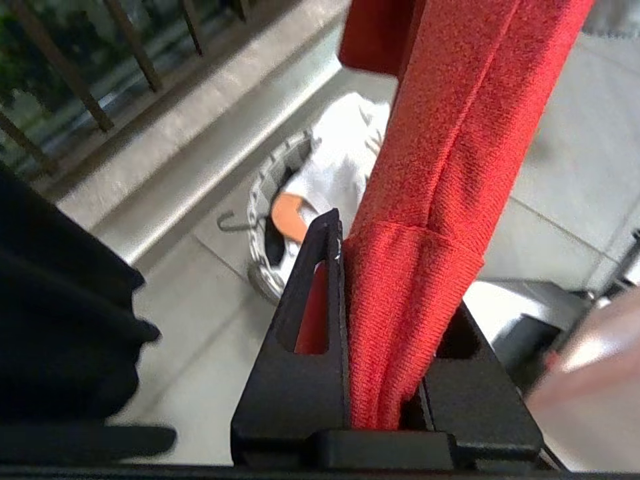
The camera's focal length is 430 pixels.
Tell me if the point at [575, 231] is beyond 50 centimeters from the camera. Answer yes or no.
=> Yes
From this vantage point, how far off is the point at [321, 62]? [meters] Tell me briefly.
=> The camera is separated from the point at [321, 62] by 1.136 meters.
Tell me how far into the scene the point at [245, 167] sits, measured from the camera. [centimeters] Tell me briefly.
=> The camera sees the point at [245, 167] at a depth of 113.7 centimeters.
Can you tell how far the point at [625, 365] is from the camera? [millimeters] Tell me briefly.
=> The estimated depth of the point at [625, 365] from the camera is 300 millimeters.
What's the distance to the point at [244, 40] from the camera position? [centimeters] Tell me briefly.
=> Relative to the camera, the point at [244, 40] sits at a depth of 95.1 centimeters.
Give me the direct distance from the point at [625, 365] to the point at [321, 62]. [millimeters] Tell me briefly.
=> Measured point to point, the point at [625, 365] and the point at [321, 62] are 1023 millimeters apart.
